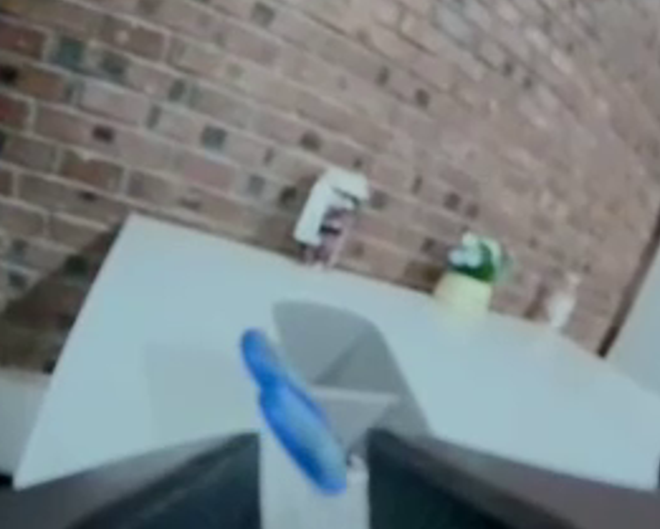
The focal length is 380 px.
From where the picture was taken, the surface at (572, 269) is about 115.1 centimeters away.
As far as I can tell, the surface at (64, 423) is 17.9 centimeters from the camera.
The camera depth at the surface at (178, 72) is 55.4 centimeters.
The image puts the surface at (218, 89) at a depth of 59.0 centimeters.
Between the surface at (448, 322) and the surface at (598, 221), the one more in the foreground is the surface at (448, 322).
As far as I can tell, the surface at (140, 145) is 57.3 centimeters from the camera.
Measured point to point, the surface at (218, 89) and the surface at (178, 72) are 7.4 centimeters apart.
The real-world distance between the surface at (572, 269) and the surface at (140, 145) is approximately 127.3 centimeters.
